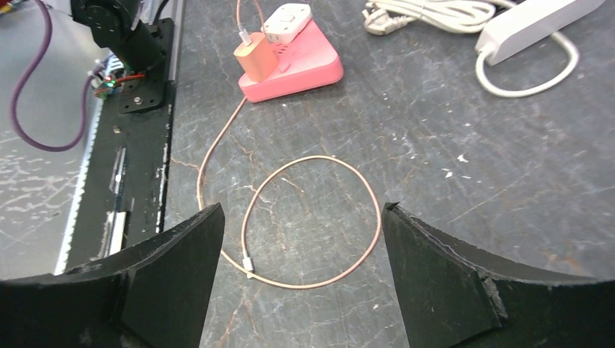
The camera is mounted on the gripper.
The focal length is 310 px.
In the camera image, the white adapter block near (539, 17) is absent from which side of the pink power strip: right or left?
left
If I poke the right side of the pink power strip, as seen in the image, does it move closer to the white adapter block near (539, 17)?
no
